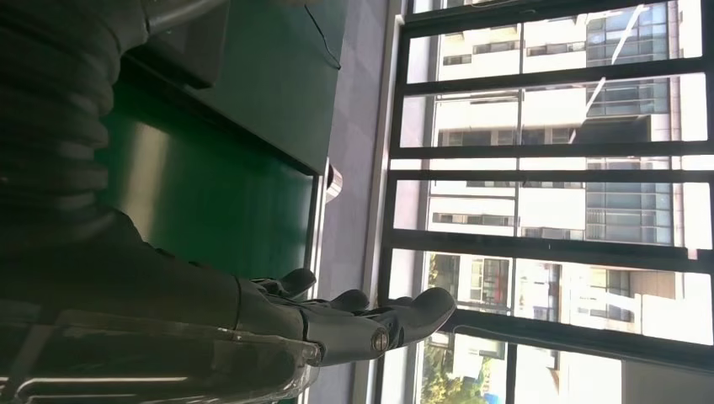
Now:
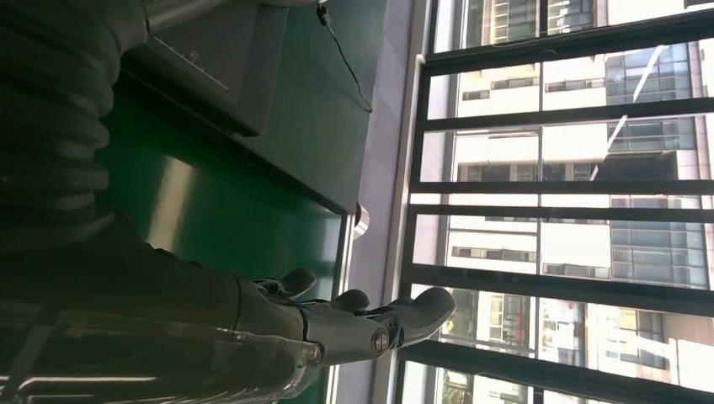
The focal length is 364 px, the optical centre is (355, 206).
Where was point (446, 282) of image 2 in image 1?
[427, 246]
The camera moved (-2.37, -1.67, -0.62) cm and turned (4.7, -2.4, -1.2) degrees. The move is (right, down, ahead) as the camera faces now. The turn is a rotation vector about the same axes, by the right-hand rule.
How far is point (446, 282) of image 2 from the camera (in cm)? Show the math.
Same point in image 1: (427, 246)
Lens distortion: small
With the camera's turn undone = (427, 246) rotated by (-4.7, 2.4, 1.2) degrees = (443, 279)
Parallax in x = 443 − 446 = -3 px, too small to triangulate
Estimated depth ≈ 210.8 cm
